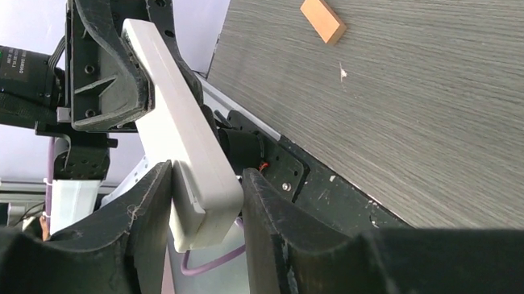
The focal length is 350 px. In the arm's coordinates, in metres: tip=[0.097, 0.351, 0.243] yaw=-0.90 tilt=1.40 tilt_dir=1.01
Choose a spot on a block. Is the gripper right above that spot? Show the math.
Block: at (329, 26)
Going straight down, the gripper lands at: (489, 203)
Offset right in the picture ≈ -0.106 m
Offset up in the picture ≈ 0.208 m
Picture right, in the arm's axes = (cos(yaw), sin(yaw)) = (cos(-0.90), sin(-0.90)) = (0.622, -0.783)
Picture up, in the arm's axes = (-sin(yaw), cos(yaw)) = (0.783, 0.622)
Move = offset right · picture right + offset up · picture up = -0.106 · (0.622, -0.783) + 0.208 · (0.783, 0.622) = (0.097, 0.212) m
Target = tip + move = (0.097, 0.351) + (0.097, 0.212) = (0.194, 0.563) m
Distance to move = √(0.097² + 0.212²) = 0.233 m
Lined up (within 0.02 m)? 0.233 ≥ 0.02, so no
